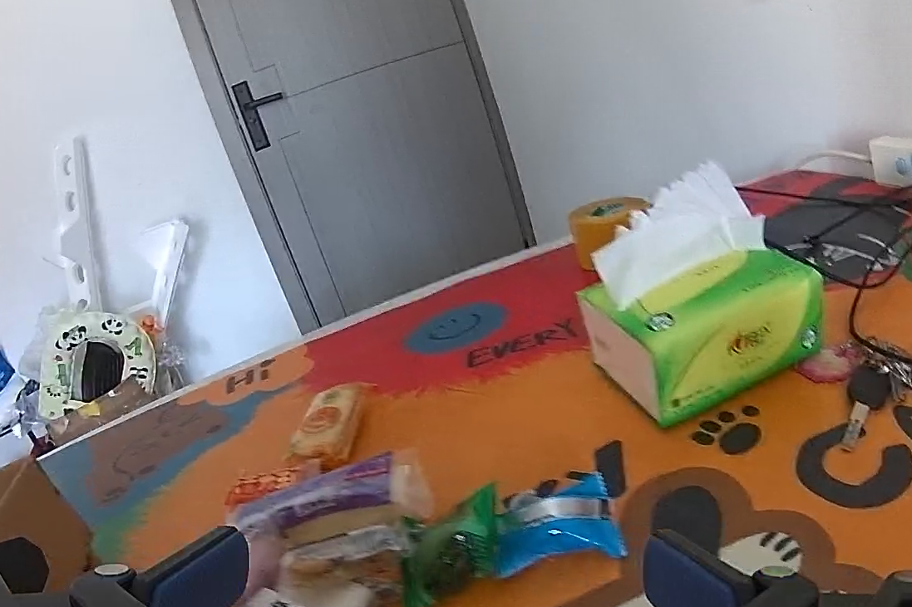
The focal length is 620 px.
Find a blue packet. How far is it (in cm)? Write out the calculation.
Position in the image: (569, 521)
Edge pixels: (500, 533), (611, 515)
Size in pixels = sqrt((611 - 500)^2 + (533 - 515)^2) = 112 px
Physical size: about 5.3 cm
Distance from the camera = focal length * physical size / size in pixels = 620 * 5.3 / 112 = 29.3 cm
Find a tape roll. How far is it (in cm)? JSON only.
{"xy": [592, 225], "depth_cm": 54.6}
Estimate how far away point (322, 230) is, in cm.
192.1
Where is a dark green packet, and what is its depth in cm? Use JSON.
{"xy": [454, 550], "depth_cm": 27.2}
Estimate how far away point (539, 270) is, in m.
0.605
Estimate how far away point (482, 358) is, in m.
0.482
